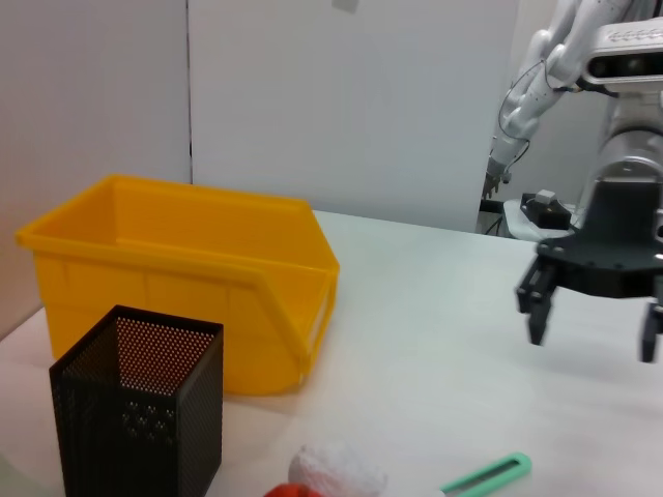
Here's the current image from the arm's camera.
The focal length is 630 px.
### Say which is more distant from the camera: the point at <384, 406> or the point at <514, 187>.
The point at <514, 187>

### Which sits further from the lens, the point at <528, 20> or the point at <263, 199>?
The point at <528, 20>

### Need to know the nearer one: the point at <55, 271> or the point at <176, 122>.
The point at <55, 271>

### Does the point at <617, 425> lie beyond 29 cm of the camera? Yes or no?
Yes

